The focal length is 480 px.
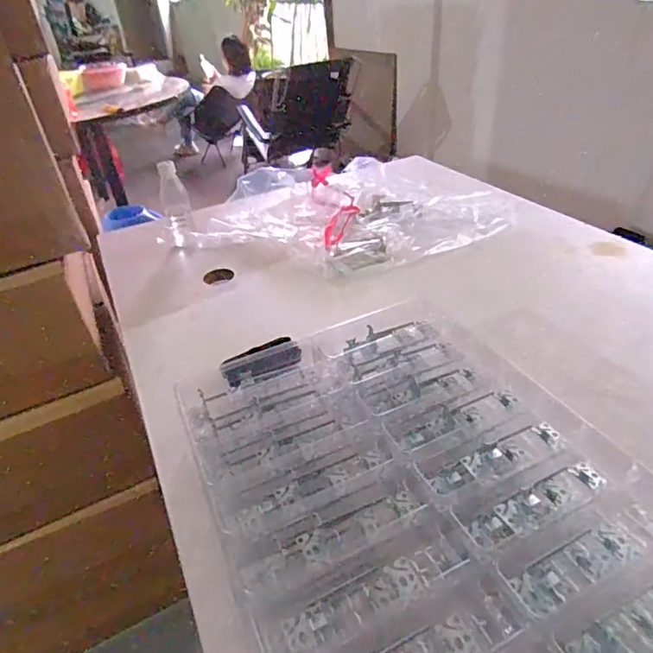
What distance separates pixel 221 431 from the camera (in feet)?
1.611

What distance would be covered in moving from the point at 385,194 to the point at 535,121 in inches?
46.13

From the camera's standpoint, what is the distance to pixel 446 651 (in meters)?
0.326

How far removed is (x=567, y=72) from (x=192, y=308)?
1.699 metres

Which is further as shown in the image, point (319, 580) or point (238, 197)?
point (238, 197)

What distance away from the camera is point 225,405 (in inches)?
20.64

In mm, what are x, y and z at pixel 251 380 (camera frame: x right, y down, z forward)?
(-85, 61, 547)

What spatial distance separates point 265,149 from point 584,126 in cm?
162.5

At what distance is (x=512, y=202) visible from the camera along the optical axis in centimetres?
103.9

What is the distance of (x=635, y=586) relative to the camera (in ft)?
1.141

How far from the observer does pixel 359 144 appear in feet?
8.976

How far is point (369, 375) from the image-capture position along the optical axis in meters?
0.548

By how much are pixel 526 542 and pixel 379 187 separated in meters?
0.889

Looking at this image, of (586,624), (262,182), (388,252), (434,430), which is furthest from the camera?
(262,182)

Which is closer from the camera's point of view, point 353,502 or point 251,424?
point 353,502

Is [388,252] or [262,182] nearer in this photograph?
[388,252]

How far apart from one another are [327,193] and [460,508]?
32.38 inches

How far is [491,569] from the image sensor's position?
36.4 cm

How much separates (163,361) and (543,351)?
0.535 metres

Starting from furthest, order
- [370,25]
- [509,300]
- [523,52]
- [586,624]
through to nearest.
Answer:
[370,25], [523,52], [509,300], [586,624]

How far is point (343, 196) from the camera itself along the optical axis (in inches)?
42.56

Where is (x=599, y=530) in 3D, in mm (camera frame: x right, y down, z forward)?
(217, 162, 381)

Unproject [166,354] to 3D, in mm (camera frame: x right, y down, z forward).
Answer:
(-236, 41, 707)
